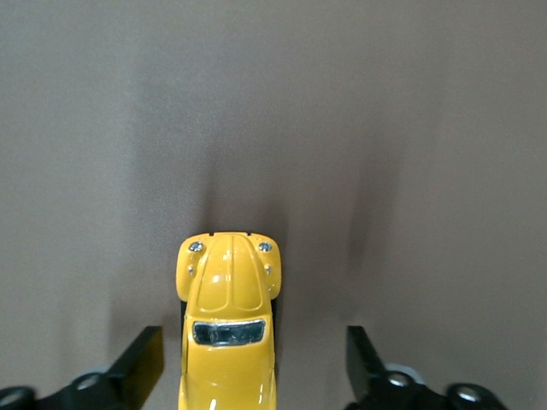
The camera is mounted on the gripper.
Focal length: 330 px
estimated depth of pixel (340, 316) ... 17.3 cm
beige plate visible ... no
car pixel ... (226, 325)
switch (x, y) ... not in frame
